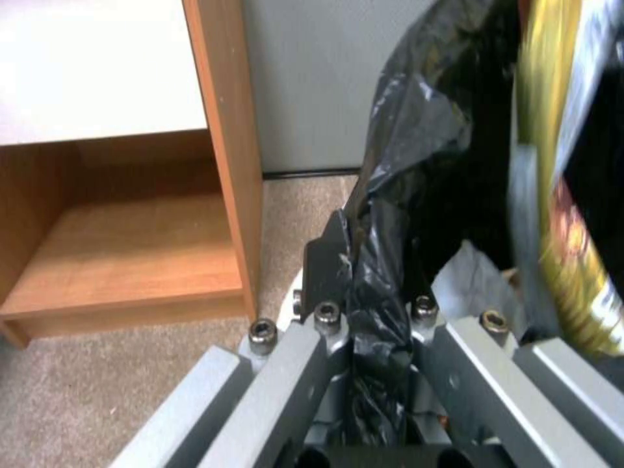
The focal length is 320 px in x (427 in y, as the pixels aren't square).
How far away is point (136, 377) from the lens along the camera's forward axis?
0.477 m

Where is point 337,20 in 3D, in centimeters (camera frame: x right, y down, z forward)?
(4.9, -30.1, 58.4)

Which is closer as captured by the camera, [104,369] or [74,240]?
[104,369]

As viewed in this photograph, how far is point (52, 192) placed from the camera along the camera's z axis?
56.8 cm

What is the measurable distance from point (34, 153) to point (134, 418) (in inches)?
15.18

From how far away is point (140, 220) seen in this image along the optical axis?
57.7 cm

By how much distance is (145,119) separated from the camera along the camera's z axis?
13.22 inches

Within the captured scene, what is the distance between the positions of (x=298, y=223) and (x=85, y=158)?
46.2cm

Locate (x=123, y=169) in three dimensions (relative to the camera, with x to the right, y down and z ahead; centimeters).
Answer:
(-40.1, -10.9, 67.4)

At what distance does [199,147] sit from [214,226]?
7.39 inches

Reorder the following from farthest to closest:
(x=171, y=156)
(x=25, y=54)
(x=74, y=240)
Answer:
(x=171, y=156), (x=74, y=240), (x=25, y=54)

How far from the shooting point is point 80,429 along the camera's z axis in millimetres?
432

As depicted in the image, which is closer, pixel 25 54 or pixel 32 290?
pixel 25 54

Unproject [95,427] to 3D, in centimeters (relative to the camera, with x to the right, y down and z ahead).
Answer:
(-29.9, 19.8, 43.4)

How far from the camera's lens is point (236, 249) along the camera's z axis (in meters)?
0.444

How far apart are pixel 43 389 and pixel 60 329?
0.072 metres

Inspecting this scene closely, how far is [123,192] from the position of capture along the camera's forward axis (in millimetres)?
626

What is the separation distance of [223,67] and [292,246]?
1.024 feet

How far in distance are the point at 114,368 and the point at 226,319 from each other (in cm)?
17.5

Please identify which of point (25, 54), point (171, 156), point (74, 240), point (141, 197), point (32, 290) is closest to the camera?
point (25, 54)

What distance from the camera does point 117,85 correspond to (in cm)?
31.6

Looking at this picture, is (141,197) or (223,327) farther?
(141,197)

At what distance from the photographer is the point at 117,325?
519 mm
